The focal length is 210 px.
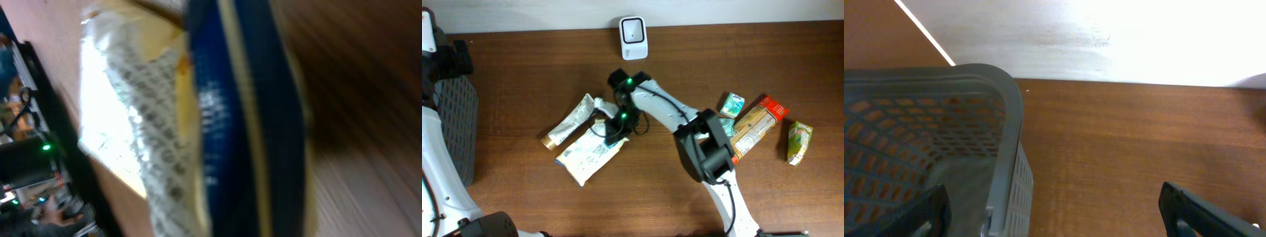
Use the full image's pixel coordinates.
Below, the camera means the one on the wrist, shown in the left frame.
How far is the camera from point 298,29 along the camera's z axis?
0.284 feet

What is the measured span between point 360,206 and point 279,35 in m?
0.079

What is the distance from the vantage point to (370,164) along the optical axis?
0.082 m

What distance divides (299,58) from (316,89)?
15 millimetres

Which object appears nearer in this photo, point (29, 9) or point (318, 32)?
point (318, 32)

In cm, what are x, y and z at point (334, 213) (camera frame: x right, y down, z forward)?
(5.6, 4.3, 9.6)

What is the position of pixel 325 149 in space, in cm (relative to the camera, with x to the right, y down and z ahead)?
(5.0, 1.4, 9.2)

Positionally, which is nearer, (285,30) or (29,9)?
(285,30)

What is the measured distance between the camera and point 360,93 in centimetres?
7.8

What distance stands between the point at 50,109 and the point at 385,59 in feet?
1.291

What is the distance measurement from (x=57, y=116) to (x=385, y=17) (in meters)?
0.386

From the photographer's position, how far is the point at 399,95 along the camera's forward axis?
0.071m

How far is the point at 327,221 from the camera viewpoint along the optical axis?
0.099 m

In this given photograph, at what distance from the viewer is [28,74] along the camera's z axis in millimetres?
337

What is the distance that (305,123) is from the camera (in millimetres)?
90

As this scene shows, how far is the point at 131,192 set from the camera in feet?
0.770

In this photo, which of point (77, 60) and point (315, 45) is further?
point (77, 60)
